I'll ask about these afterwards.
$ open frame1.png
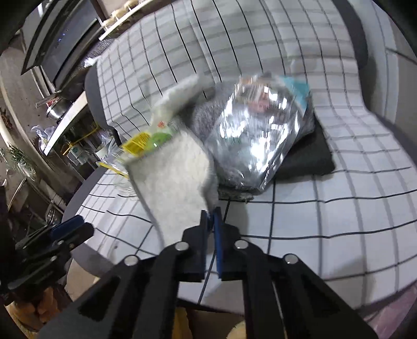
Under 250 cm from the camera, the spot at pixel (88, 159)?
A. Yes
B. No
A.
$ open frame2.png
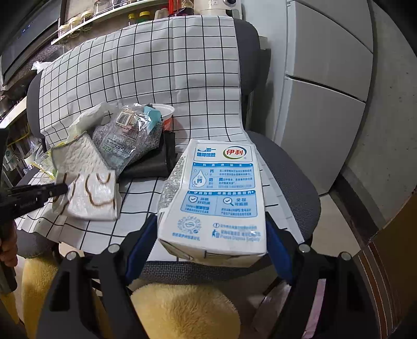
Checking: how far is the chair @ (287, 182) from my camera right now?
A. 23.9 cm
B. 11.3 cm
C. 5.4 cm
A.
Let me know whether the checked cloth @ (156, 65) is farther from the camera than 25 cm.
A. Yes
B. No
A.
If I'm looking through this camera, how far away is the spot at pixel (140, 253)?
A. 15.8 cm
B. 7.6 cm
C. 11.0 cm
B.
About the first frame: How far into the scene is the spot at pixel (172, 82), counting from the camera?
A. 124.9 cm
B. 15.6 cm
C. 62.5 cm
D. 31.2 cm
D.
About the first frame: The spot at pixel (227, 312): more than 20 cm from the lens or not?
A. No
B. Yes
A.
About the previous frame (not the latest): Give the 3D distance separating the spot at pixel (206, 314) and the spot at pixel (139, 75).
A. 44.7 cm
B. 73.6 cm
A.
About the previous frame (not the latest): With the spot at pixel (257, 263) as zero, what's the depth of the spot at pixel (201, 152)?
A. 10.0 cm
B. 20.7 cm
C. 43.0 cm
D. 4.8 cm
A.
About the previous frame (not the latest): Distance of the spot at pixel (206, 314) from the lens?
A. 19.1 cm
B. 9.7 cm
B.
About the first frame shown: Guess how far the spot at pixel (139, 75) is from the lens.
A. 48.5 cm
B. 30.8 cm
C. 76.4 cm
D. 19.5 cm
B.
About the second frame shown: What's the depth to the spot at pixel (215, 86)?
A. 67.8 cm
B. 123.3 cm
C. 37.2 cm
C.
